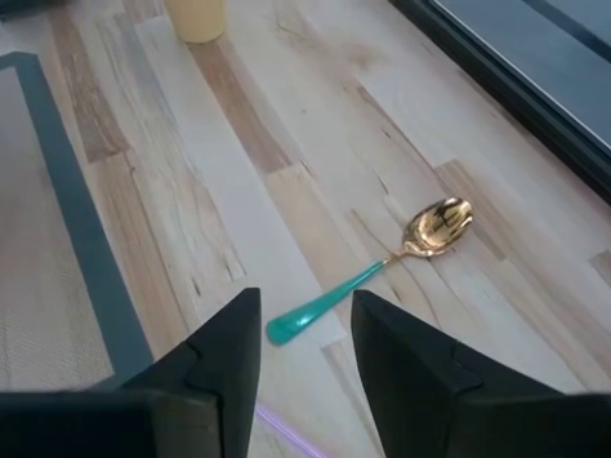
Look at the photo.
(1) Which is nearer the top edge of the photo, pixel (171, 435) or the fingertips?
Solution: The fingertips are closer to the top edge than pixel (171, 435).
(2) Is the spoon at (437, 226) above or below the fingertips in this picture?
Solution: The spoon at (437, 226) appears above the fingertips in the picture.
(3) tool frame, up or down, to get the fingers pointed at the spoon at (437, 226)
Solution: You'd move down.
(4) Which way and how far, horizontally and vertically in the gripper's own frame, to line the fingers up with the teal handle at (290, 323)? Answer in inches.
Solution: Go 0.2 in right and 3.8 in down.
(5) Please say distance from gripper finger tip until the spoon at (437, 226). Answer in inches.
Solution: It measures 8.5 in.
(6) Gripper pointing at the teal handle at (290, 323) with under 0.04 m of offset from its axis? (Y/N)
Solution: N
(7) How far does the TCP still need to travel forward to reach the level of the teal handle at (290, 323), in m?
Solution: Estimated 0.143 m.
